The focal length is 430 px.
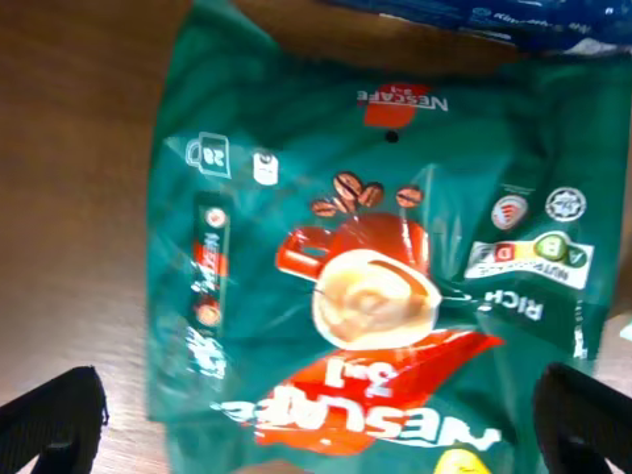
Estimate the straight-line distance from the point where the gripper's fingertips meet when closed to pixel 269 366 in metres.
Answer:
0.11

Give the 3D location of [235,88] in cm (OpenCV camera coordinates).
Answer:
(-3.4, -6.2, 18.0)

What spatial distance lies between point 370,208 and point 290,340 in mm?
71

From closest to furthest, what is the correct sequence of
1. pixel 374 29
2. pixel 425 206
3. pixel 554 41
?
pixel 425 206 → pixel 554 41 → pixel 374 29

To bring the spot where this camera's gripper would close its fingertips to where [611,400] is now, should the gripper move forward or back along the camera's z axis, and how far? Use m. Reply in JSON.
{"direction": "back", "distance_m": 0.022}

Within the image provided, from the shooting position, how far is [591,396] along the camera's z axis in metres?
0.08

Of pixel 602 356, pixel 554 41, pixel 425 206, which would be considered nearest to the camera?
pixel 425 206

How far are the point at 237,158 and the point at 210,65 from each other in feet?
0.15

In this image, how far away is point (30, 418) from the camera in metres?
0.07

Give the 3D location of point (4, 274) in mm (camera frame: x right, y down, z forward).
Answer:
(-190, 23, 263)

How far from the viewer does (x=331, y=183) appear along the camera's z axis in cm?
17.3

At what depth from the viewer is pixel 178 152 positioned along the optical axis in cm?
18.0

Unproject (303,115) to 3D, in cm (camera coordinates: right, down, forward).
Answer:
(-0.5, -4.9, 17.3)

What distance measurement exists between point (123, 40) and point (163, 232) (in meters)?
0.12

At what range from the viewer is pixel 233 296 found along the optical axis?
7.41 inches

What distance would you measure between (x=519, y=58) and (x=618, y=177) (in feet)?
0.26

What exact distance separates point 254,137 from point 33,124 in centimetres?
15.7

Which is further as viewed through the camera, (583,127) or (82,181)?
(82,181)

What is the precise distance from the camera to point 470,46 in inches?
8.60

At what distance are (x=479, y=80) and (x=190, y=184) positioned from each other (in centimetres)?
14.0

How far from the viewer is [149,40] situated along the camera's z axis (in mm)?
233

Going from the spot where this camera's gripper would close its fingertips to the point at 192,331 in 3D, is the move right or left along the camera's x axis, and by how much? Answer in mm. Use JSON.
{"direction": "left", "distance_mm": 58}

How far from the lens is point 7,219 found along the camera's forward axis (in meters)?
0.26

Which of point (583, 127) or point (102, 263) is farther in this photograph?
point (102, 263)

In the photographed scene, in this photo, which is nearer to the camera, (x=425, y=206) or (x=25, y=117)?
(x=425, y=206)

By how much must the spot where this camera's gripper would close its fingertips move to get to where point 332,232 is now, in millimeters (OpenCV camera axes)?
(5, -36, 83)

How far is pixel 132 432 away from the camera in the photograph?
27.6cm
